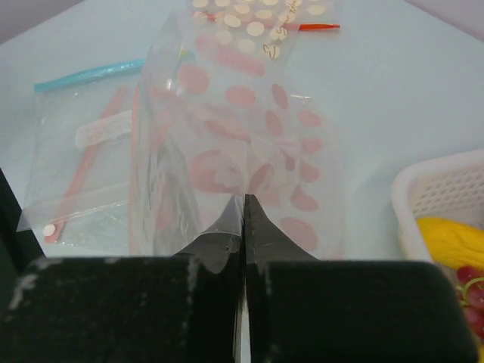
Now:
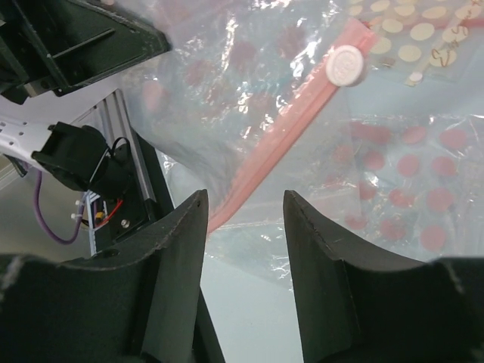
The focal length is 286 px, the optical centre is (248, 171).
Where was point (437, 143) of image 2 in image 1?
[268, 121]
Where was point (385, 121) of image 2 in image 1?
[229, 103]
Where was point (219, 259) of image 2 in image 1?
[82, 244]
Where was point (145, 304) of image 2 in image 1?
on the gripper
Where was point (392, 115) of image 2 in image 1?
[234, 98]
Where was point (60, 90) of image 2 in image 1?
out of view
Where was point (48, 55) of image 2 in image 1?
out of view
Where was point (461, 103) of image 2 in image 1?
[284, 89]
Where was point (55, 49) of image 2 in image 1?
out of view
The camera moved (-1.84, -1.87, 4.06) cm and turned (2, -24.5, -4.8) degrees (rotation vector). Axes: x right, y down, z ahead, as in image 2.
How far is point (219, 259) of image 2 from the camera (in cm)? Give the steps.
In image 1: (82, 244)
Lens distortion: too large to triangulate
Depth by eye ≈ 38.9 cm
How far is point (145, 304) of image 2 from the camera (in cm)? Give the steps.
In image 1: it moves with the camera, so can't triangulate
Depth by eye ≈ 6.5 cm
